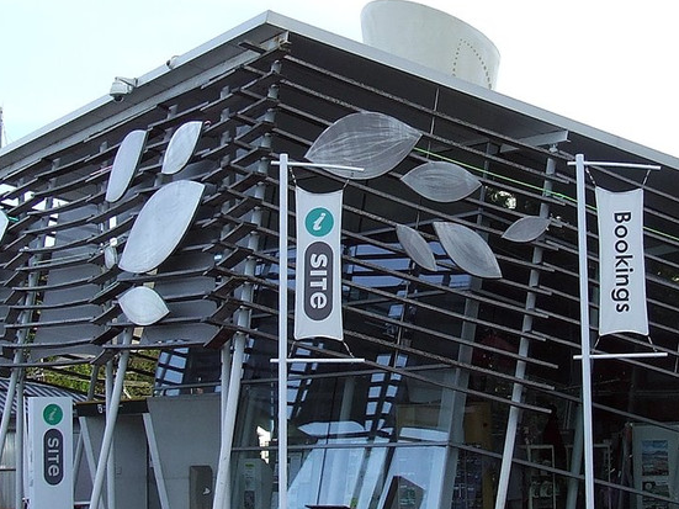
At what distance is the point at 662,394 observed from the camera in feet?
76.0

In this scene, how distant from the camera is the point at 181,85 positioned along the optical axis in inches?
817

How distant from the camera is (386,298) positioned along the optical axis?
19541 millimetres

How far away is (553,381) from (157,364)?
355 inches

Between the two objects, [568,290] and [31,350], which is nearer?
[568,290]

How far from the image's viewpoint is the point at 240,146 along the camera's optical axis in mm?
18639

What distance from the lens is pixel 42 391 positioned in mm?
42411

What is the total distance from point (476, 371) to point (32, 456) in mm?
7860

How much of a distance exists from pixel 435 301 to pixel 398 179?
7.50 feet

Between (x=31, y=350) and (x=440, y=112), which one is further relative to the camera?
(x=31, y=350)

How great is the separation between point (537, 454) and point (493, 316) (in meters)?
2.55

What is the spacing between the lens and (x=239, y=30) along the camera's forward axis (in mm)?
18297

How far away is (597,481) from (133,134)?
10026 millimetres

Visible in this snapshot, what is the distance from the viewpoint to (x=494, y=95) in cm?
1944

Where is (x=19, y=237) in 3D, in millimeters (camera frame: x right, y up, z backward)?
(-6532, 341, -26024)

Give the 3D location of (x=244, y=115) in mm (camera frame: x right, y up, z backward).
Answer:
(-1379, 2028, -18532)

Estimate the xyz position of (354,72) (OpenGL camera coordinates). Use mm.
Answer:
(236, 2827, -19650)

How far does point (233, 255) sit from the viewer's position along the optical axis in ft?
59.8

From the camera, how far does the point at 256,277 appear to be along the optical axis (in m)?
18.4

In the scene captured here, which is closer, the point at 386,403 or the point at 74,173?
the point at 386,403

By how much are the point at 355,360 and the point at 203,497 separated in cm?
683
